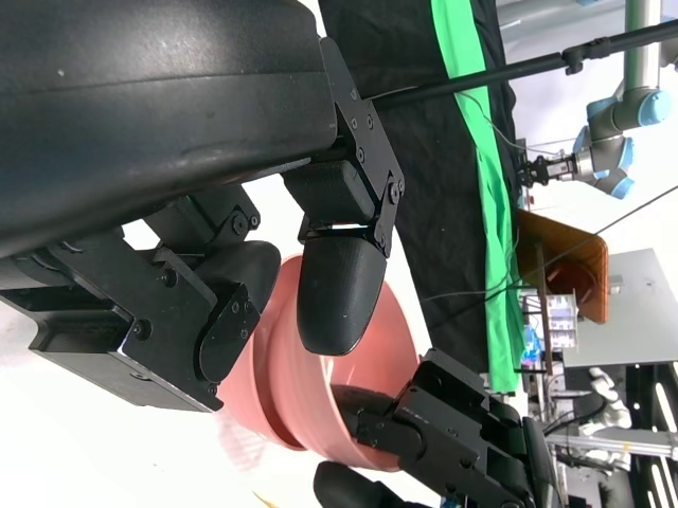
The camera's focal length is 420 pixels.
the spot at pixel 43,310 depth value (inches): 3.2
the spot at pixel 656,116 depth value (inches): 39.4
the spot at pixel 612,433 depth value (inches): 105.9
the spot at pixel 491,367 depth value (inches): 42.4
